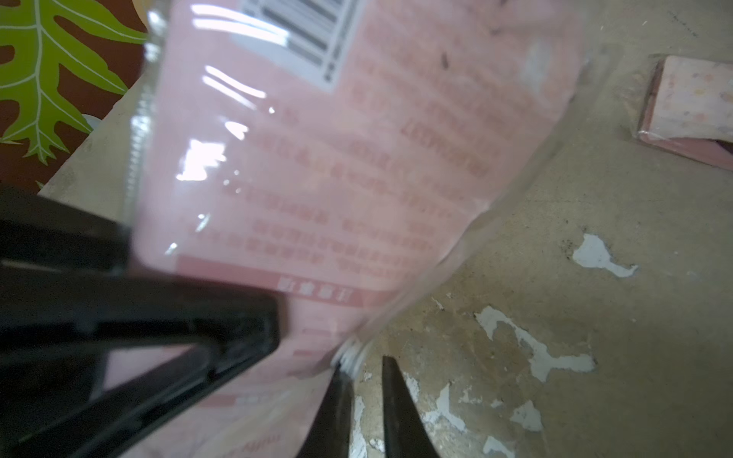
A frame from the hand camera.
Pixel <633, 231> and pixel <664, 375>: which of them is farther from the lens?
pixel <633, 231>
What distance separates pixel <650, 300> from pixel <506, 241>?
0.077 m
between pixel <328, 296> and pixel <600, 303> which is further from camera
pixel <600, 303>
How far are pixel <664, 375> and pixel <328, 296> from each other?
0.187 m
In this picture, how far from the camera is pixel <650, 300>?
0.144 m
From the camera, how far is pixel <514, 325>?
0.157 m
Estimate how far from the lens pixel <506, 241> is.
0.173 m
